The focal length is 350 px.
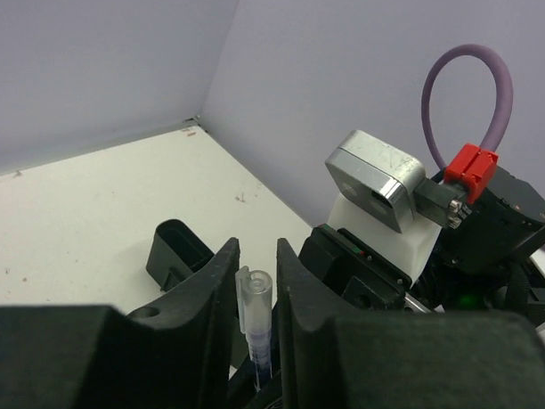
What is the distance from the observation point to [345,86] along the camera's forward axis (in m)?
0.731

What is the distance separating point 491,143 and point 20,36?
63.1cm

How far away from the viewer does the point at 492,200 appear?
199 millimetres

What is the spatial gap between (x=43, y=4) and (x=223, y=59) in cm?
44.4

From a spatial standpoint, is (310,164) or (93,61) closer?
(93,61)

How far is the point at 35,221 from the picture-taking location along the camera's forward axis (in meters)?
0.562

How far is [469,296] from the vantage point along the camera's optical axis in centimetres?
25.4

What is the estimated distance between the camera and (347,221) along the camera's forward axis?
0.195 metres

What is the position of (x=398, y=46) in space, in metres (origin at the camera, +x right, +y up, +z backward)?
(0.238, 0.298, -0.649)

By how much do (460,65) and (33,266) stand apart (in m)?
0.770

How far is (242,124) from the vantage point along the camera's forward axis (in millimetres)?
922

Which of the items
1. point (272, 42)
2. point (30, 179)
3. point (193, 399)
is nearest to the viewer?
point (193, 399)

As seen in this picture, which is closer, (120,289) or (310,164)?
(120,289)

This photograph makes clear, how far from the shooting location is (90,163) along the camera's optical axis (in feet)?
2.278

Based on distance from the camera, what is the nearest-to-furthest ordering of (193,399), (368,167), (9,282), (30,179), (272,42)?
(193,399) → (368,167) → (9,282) → (30,179) → (272,42)

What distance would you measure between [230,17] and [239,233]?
513 millimetres

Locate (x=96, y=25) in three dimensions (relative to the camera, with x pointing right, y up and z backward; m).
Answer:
(-0.300, 0.305, -0.586)

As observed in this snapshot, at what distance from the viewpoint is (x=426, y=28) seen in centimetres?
61.4

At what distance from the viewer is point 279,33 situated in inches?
30.56

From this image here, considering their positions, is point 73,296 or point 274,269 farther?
point 274,269

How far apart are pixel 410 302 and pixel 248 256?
1.778 ft

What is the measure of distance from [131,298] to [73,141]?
375 millimetres

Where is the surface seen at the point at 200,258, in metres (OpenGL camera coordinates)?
(-0.114, -0.087, -0.555)
